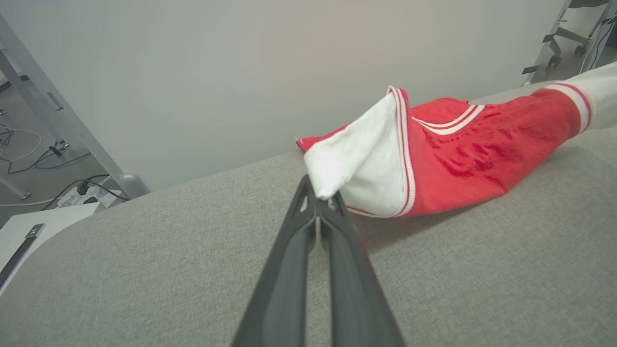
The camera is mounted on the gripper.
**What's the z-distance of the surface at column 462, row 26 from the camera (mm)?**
Approx. 535 mm

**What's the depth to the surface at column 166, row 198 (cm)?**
Approx. 31.6 cm

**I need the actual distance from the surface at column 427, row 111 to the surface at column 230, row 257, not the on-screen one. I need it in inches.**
Approx. 15.2 in

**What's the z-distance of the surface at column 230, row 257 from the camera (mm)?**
Approx. 232 mm

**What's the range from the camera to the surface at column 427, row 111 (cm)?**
Approx. 40.9 cm

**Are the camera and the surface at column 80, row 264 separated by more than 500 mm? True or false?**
False

